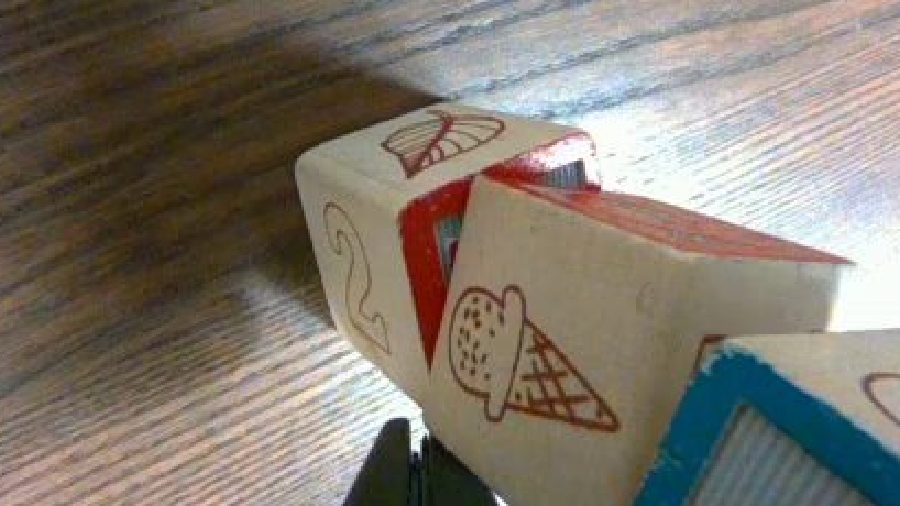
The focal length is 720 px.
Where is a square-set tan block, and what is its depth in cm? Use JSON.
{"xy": [383, 179], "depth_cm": 8.7}
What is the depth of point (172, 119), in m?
0.093
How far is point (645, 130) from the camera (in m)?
0.140
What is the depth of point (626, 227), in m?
0.066
